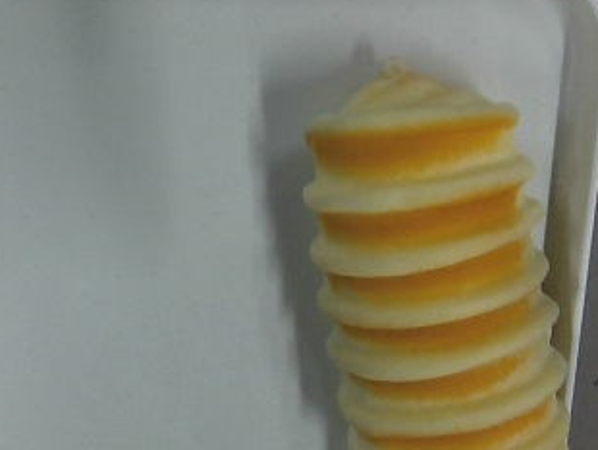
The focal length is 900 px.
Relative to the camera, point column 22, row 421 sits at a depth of 294 millimetres.
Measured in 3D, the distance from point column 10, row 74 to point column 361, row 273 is 115 millimetres.
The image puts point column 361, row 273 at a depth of 232 millimetres.
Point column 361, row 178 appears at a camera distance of 229 millimetres.
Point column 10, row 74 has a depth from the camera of 256 millimetres.
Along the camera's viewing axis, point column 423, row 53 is 253 millimetres out.
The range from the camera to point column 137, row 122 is 261 millimetres.
